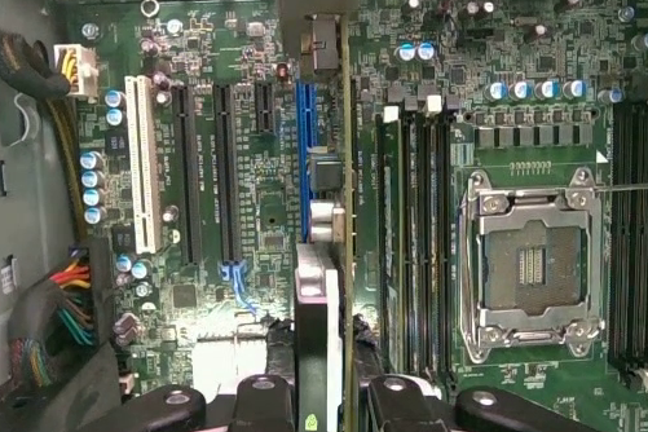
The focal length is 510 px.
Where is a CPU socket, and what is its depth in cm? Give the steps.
Location: (530, 250)
Edge pixels: (528, 189), (532, 344)
Size in pixels = sqrt((532 - 528)^2 + (344 - 189)^2) = 155 px
Physical size ≈ 8.3 cm
Distance from the camera = focal length * physical size / size in pixels = 510 * 8.3 / 155 = 27.3 cm
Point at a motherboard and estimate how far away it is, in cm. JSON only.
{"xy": [524, 114], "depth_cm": 26.0}
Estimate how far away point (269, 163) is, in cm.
26.0
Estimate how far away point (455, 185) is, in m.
0.263
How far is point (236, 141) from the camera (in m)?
0.258
